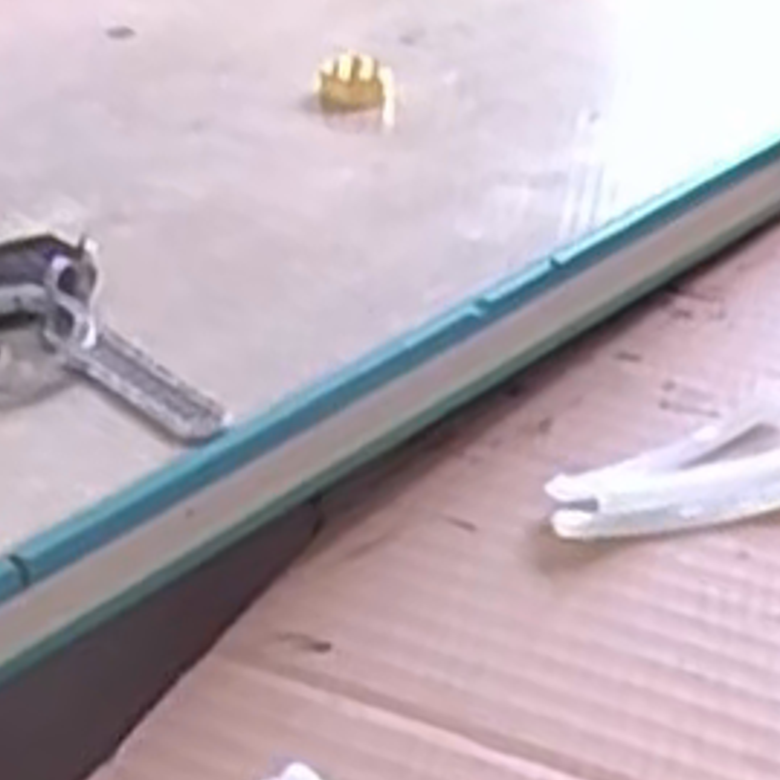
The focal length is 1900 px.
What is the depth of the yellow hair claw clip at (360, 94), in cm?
53.3
